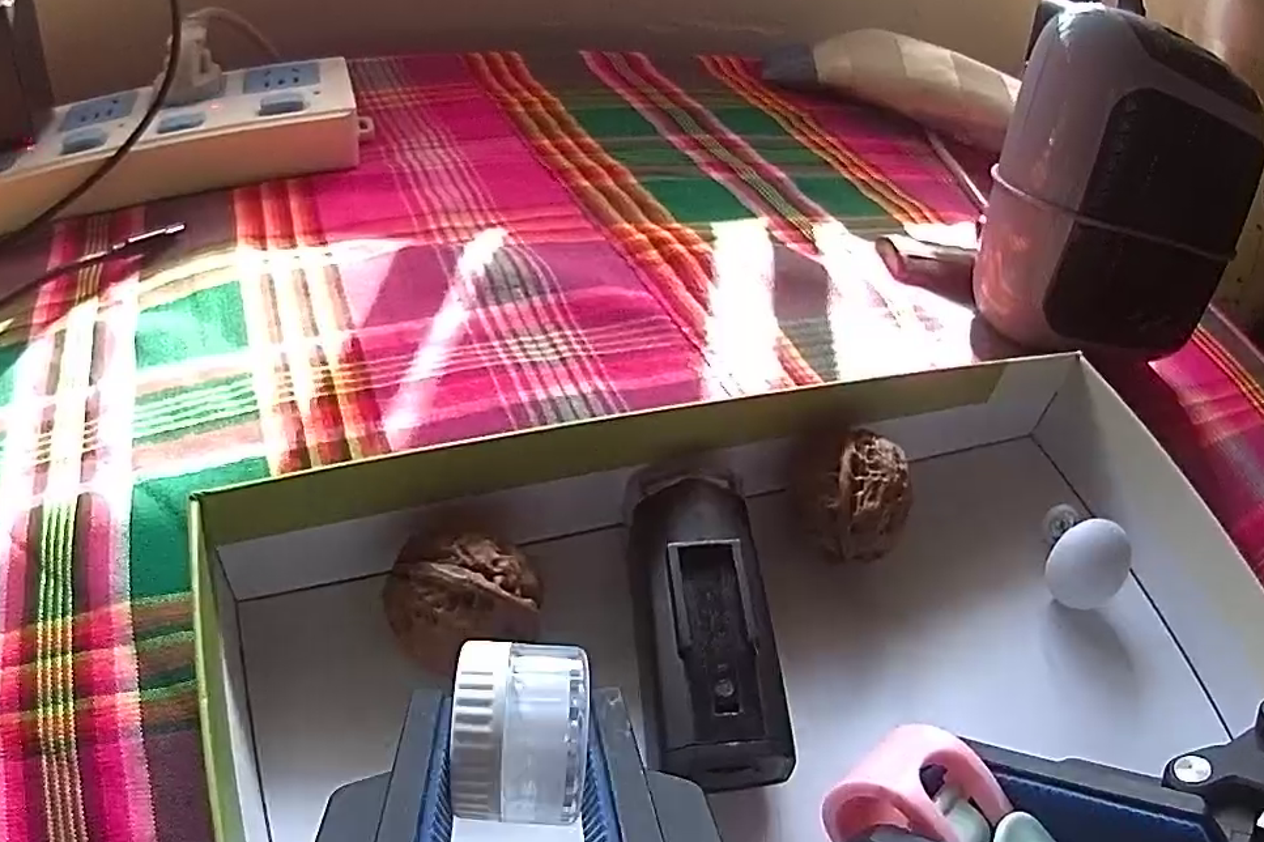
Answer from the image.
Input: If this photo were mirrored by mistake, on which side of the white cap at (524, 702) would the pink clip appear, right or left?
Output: Left.
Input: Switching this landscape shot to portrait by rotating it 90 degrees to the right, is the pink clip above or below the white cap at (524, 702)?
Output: Below.
